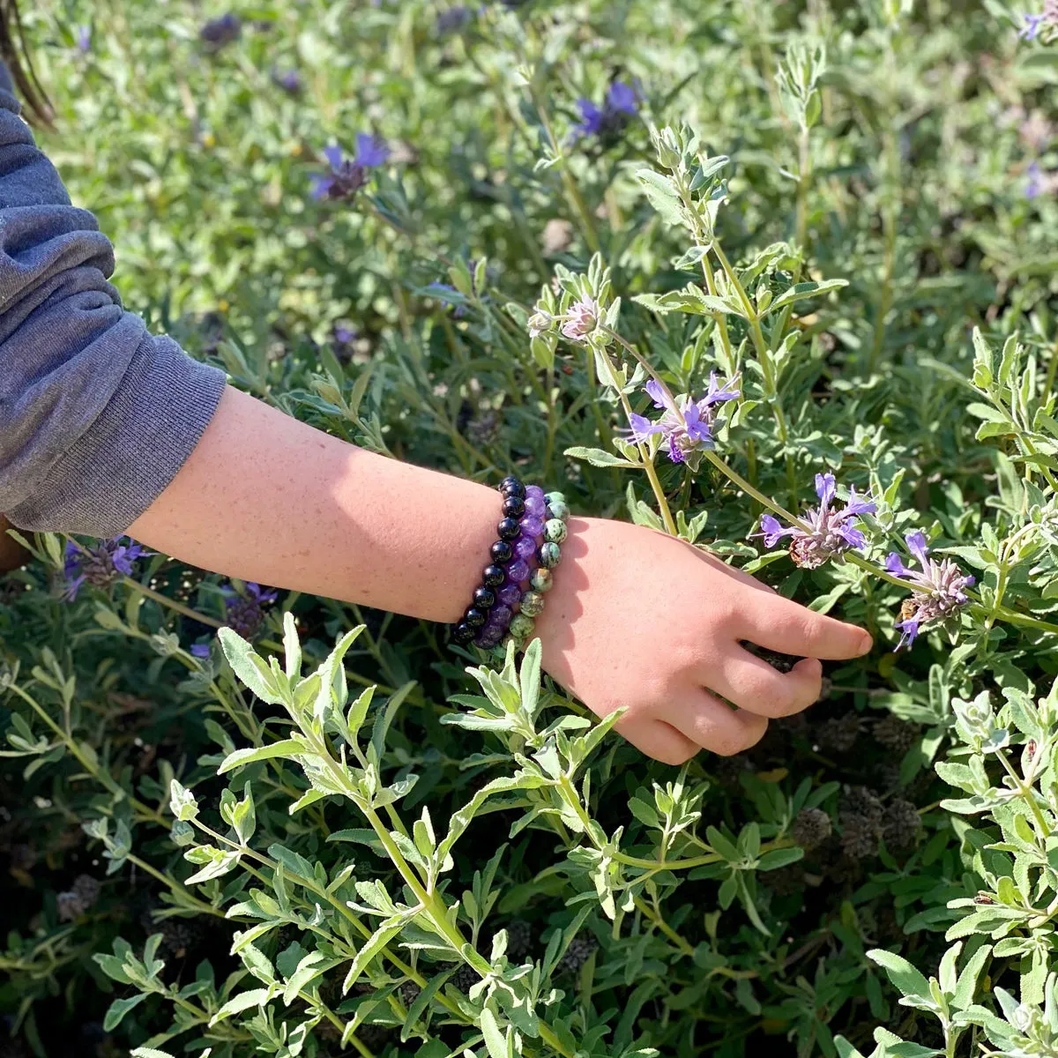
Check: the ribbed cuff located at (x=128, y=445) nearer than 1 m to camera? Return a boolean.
True
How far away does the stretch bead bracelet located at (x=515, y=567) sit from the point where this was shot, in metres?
~0.829 m
